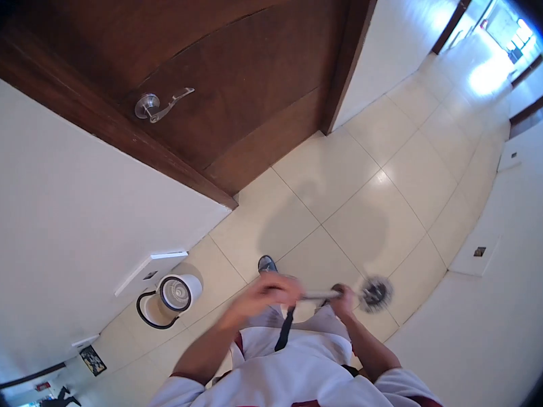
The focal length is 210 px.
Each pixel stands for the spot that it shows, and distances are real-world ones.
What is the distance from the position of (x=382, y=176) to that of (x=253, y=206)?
89.8 cm

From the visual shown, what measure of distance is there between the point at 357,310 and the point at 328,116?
127.8cm

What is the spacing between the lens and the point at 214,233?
128.0 centimetres

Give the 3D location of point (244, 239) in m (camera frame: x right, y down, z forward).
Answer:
(-0.165, 0.219, 1.252)

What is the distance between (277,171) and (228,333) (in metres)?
1.112

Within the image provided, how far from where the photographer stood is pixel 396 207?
1.239 metres

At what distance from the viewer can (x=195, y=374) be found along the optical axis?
0.928ft

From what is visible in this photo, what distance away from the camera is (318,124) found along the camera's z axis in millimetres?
1307

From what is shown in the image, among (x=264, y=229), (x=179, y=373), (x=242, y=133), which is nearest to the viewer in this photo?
(x=179, y=373)

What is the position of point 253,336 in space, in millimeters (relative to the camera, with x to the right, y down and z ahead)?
(-52, 385, 518)

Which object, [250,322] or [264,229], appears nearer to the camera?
[250,322]

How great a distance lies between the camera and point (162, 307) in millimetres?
1188

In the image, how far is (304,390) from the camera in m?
0.212

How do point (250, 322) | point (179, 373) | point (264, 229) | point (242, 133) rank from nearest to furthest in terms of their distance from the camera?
1. point (179, 373)
2. point (250, 322)
3. point (242, 133)
4. point (264, 229)

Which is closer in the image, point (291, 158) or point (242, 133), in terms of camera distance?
point (242, 133)

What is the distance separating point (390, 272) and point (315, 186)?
0.771 meters

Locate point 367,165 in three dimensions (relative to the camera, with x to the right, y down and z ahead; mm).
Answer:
(647, -257, 1293)

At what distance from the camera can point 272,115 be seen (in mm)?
842

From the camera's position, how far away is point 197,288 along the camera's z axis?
1.166 metres

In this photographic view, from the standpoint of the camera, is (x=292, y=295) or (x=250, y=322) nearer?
(x=292, y=295)

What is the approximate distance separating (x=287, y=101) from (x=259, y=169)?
0.532 m

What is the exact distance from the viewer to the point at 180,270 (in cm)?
125.1

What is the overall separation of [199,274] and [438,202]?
1.775 metres
